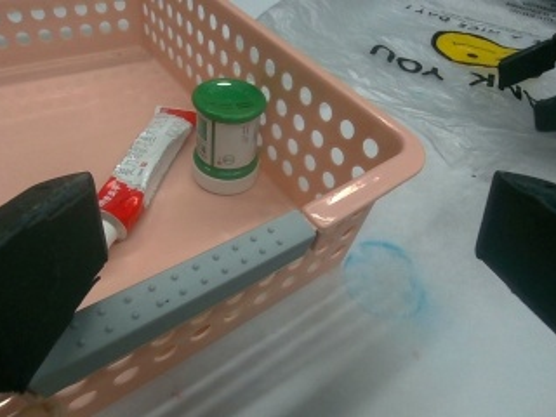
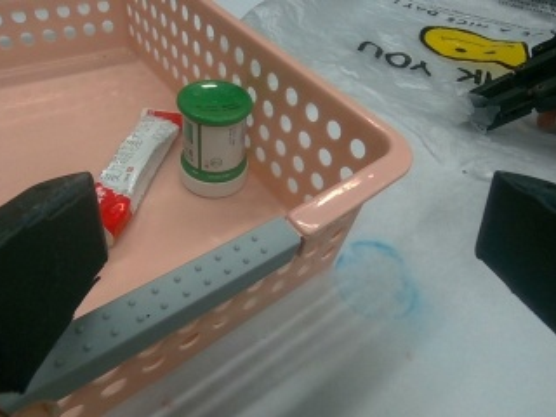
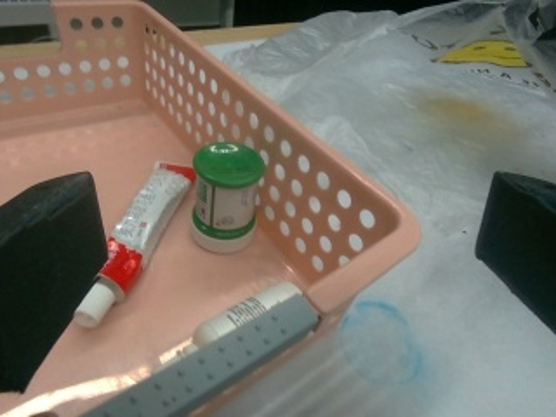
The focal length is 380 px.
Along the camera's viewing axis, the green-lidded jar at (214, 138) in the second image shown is 8 inches out.
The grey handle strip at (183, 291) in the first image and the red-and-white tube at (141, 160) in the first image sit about 5 inches from each other.
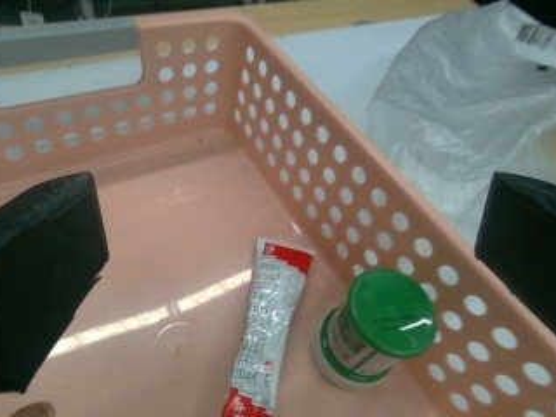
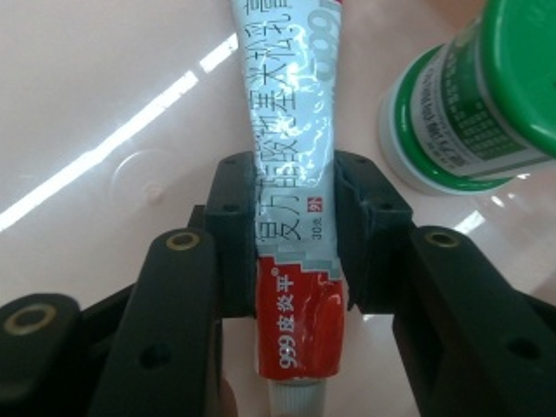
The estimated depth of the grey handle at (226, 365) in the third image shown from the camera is 4 inches.
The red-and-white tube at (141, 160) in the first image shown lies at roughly 8 inches from the camera.
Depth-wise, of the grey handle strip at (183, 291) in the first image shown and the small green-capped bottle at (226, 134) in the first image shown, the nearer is the grey handle strip.
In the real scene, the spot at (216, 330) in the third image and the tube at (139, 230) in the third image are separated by 3 inches, point to point.
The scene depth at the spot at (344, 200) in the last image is 3 inches.
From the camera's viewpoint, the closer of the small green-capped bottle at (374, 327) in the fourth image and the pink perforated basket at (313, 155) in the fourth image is the small green-capped bottle.
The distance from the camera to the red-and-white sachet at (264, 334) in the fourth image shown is 7 inches.
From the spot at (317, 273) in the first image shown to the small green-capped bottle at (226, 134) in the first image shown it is 3 inches.
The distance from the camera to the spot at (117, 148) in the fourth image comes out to 9 inches.
